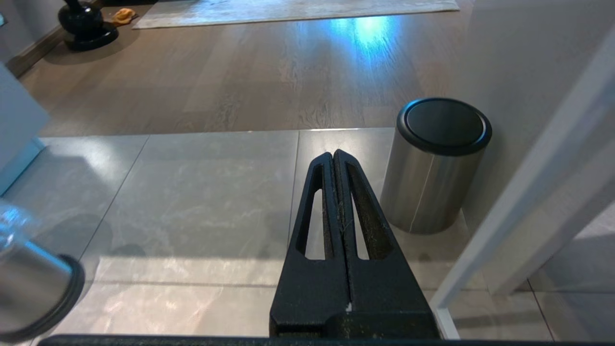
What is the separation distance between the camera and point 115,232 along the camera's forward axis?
91.3 cm

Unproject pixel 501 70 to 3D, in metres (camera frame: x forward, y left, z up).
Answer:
(0.666, -0.420, 0.224)

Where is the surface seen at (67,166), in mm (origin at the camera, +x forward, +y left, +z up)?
(1113, 882, 25)

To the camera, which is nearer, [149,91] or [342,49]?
[149,91]

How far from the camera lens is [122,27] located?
190.6 cm

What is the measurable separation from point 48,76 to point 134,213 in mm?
1181

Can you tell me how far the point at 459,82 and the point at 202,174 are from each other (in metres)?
0.853

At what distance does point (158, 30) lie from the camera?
5.998 ft

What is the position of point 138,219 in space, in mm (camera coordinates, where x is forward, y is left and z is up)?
(938, 523, -141)

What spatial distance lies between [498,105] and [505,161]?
0.422 ft

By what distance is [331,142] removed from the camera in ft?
3.590

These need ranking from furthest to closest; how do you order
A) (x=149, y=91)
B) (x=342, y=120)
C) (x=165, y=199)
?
(x=149, y=91), (x=342, y=120), (x=165, y=199)

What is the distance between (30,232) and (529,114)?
1071mm

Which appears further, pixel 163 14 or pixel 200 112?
pixel 163 14

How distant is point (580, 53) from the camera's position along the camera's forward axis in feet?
1.494

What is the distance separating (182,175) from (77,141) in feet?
1.740

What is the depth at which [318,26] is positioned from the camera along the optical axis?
170.9cm

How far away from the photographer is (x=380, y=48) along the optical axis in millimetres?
1508

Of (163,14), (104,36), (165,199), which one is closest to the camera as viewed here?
(165,199)

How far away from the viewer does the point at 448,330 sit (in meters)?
0.539

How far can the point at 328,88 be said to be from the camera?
51.94 inches

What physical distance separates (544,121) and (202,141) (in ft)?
3.347
